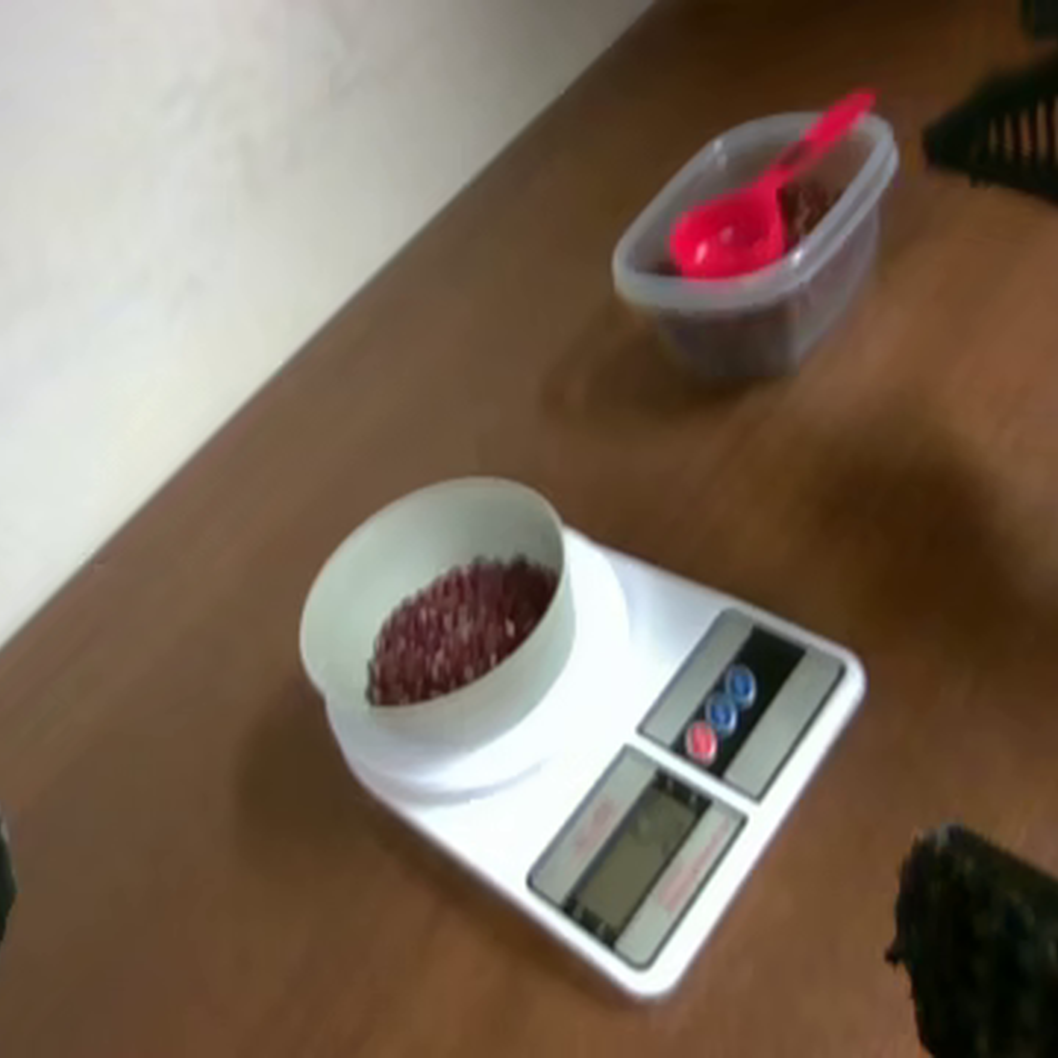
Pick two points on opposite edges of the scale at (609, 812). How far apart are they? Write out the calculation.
Real size: about 15.3 cm
Edge pixels: (479, 877), (679, 577)
Apparent size = sqrt((679 - 479)^2 + (877 - 577)^2) = 361 px
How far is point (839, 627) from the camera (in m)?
0.40
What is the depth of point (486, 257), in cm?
75.6
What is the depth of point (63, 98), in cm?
60.7
